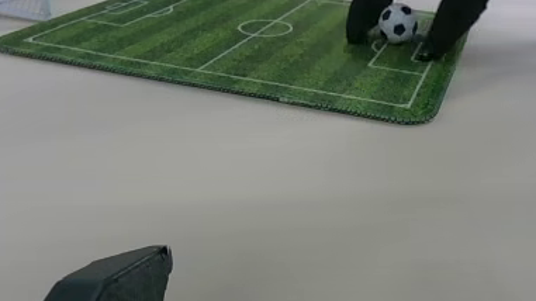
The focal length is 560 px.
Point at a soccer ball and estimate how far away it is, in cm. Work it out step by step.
Location: (397, 23)
Edge pixels: (398, 3), (398, 42)
Span in the image = 42 - 3 = 39 px
Real span: about 2.1 cm
Distance = focal length * real span / span in the image = 560 * 2.1 / 39 = 30.2 cm
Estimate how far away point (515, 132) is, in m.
0.234
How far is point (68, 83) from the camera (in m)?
0.250
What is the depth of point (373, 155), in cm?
21.1
